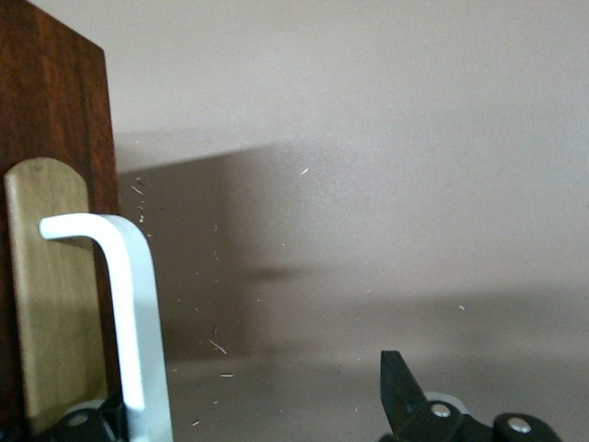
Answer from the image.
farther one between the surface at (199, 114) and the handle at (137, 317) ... the surface at (199, 114)
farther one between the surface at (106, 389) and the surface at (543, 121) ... the surface at (543, 121)
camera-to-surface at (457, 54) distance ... 24.4 centimetres
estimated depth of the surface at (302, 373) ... 26.6 centimetres
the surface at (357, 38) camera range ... 25.9 centimetres
